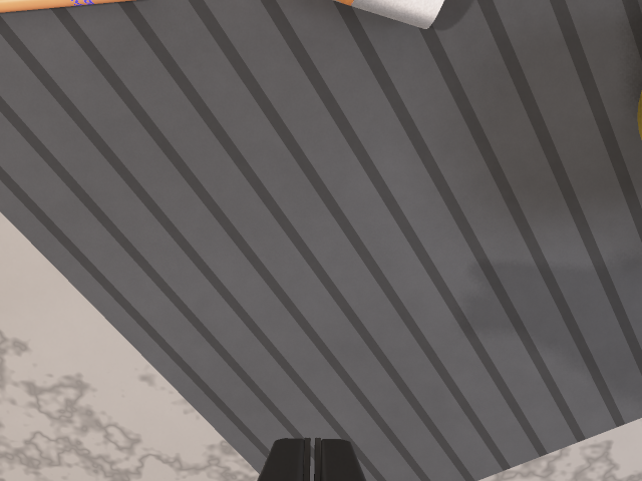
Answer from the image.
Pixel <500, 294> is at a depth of 27.8 cm.
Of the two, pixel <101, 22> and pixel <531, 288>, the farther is pixel <531, 288>.
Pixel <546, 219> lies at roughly 25.8 cm from the camera.
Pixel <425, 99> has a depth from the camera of 23.1 cm.
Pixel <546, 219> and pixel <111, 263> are 22.4 cm apart.
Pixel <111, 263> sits 27.0 cm from the camera.
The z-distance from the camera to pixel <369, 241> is 26.4 cm.
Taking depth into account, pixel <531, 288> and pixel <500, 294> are 1.7 cm apart.
